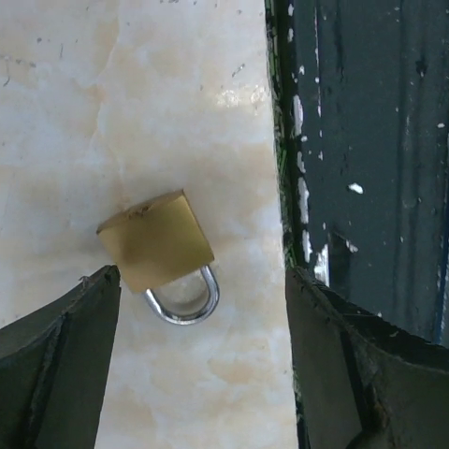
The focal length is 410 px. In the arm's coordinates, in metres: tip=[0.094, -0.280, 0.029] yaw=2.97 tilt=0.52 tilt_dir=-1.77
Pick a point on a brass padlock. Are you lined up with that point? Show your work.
Brass padlock: pixel (152, 238)
Spot straight below the gripper: (201, 267)
Offset right in the image: about -0.018 m
Offset up in the image: about 0.012 m
Image right, in the arm's axes = (cos(yaw), sin(yaw)) = (cos(2.97), sin(2.97)) = (-0.985, 0.171)
Image up, in the arm's axes = (-sin(yaw), cos(yaw)) = (-0.171, -0.985)
Move = offset right * image right + offset up * image up = -0.018 * (-0.985, 0.171) + 0.012 * (-0.171, -0.985) = (0.016, -0.015) m
New position = tip + move = (0.094, -0.280) + (0.016, -0.015) = (0.110, -0.295) m
Distance to move = sqrt(0.016^2 + (-0.015)^2) = 0.022 m
Lined up (within 0.02 m)? 0.022 >= 0.02, so no
